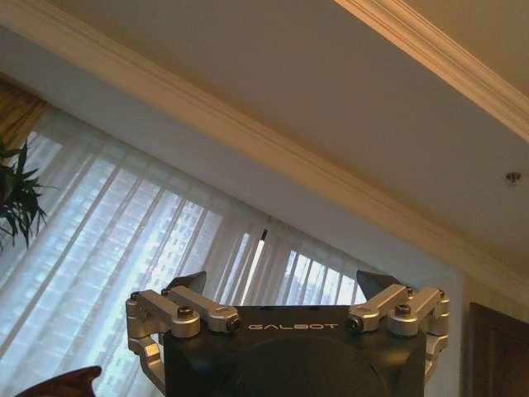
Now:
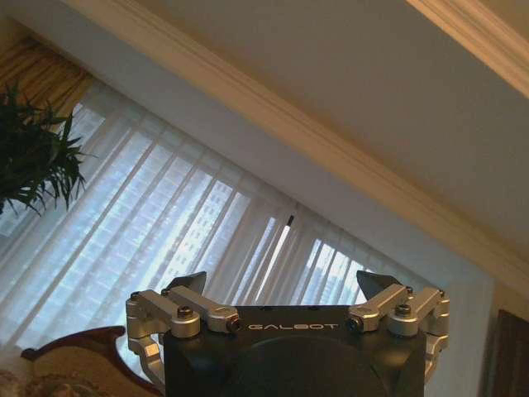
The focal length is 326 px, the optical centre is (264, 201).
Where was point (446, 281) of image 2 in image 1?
[420, 280]
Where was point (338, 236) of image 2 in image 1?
[312, 246]
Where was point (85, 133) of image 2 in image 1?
[42, 160]
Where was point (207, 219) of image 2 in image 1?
[180, 239]
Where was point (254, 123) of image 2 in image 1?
[221, 141]
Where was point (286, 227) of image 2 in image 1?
[260, 242]
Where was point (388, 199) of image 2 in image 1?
[359, 206]
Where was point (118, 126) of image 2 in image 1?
[78, 151]
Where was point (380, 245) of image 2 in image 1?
[354, 250]
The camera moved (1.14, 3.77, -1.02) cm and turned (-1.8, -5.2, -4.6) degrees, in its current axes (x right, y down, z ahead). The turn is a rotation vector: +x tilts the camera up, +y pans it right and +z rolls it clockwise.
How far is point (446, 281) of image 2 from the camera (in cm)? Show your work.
Same point in image 1: (420, 280)
Lens distortion: small
Without the rotation = (420, 280) rotated by (1.8, 5.2, 4.6) degrees = (450, 287)
Disparity in y = 287 - 281 = 6 px, too small to triangulate
Depth: about 272.3 cm
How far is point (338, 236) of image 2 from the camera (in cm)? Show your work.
Same point in image 1: (312, 246)
Lens distortion: small
Without the rotation = (312, 246) rotated by (1.8, 5.2, 4.6) degrees = (339, 241)
Disparity in y = 241 - 236 = 5 px, too small to triangulate
Depth: about 308.1 cm
